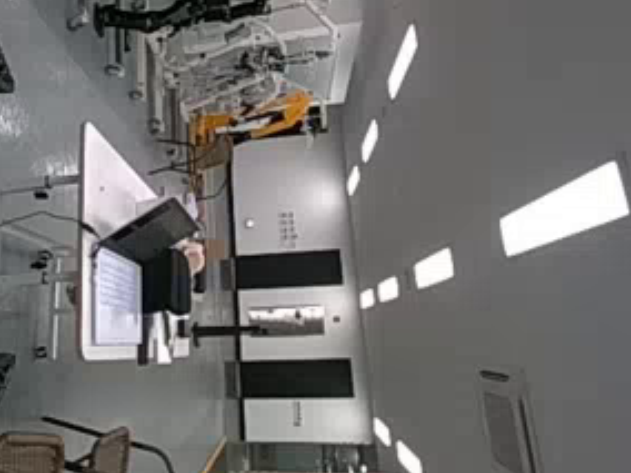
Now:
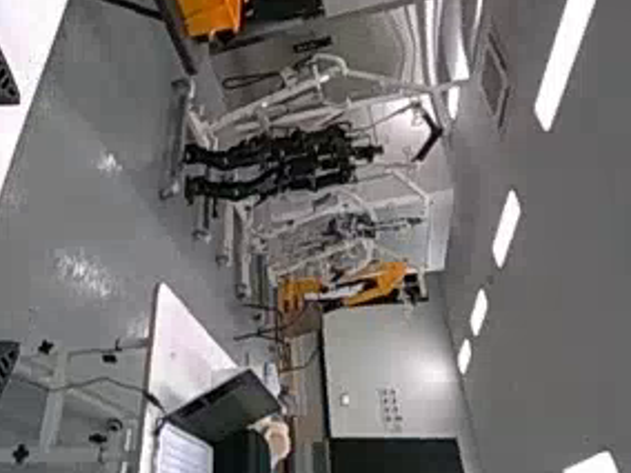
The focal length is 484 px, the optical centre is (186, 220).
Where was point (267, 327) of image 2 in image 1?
[180, 161]
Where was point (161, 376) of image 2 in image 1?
[93, 208]
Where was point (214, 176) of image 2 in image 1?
[124, 4]
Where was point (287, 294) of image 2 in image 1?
[199, 128]
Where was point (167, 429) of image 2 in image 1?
[102, 252]
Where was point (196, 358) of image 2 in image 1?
[122, 191]
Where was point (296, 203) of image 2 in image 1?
[209, 34]
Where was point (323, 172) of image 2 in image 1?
[237, 1]
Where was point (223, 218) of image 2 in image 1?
[135, 51]
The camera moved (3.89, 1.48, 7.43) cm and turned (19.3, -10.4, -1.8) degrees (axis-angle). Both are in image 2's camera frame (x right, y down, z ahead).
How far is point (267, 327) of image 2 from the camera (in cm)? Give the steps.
In image 1: (180, 161)
Lens distortion: small
With the camera's turn undone = (180, 161) rotated by (-19.3, 10.4, 1.8) degrees = (269, 328)
Shift in x = 269 - 267 = 2 px, too small to triangulate
Depth ≈ 557.0 cm
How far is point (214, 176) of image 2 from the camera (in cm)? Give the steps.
In image 1: (124, 4)
Lens distortion: small
With the camera's turn undone = (124, 4) rotated by (-19.3, 10.4, 1.8) degrees = (218, 180)
Shift in x = 218 - 214 = 4 px, too small to triangulate
Depth ≈ 397.9 cm
